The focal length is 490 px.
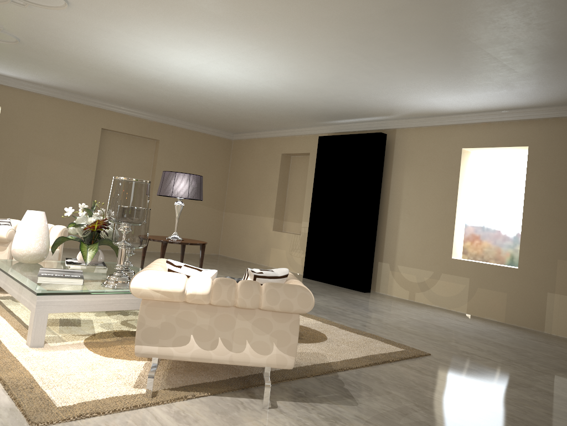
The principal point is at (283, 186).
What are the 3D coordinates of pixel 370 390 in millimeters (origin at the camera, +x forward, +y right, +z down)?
(2634, 468, 1091)

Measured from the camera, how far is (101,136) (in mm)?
8034

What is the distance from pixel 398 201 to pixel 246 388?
4533 millimetres

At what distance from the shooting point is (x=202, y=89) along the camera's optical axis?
6.30 m

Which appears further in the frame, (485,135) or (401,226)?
(401,226)

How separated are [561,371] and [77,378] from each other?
324 cm

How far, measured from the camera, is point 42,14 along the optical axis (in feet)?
14.0

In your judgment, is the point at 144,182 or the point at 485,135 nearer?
the point at 144,182

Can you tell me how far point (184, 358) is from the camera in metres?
2.25

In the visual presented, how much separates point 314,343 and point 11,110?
588 centimetres

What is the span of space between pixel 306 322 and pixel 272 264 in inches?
165

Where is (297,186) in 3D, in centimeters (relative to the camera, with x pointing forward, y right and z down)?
(839, 24, -1)

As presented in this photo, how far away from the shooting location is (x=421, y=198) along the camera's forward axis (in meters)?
6.30

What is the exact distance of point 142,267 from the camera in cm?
504

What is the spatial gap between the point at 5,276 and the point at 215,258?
18.1 ft

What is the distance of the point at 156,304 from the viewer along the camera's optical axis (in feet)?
7.38

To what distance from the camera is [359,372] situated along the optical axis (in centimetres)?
293

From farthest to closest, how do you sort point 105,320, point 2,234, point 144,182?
point 2,234 → point 105,320 → point 144,182

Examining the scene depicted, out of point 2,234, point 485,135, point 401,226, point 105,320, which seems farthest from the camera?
point 401,226

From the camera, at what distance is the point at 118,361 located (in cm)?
258

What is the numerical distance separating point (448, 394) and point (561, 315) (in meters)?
2.90

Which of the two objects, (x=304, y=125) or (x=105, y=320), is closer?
(x=105, y=320)

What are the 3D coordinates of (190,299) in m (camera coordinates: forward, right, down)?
(2.23, -0.42, 0.51)
